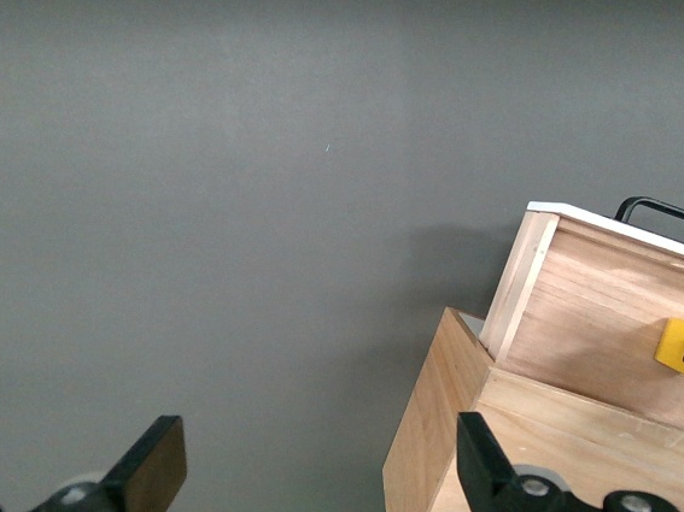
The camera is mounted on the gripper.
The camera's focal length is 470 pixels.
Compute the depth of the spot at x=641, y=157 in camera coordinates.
Estimated at 0.572 m.
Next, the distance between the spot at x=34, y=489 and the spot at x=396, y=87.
Around 0.766 m, point to point.
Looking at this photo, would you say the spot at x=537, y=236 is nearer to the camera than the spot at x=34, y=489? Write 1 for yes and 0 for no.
1
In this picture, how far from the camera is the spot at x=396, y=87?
About 0.569 m from the camera.
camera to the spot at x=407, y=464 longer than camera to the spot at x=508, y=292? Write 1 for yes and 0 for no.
1
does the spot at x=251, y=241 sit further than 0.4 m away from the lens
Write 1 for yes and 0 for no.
1
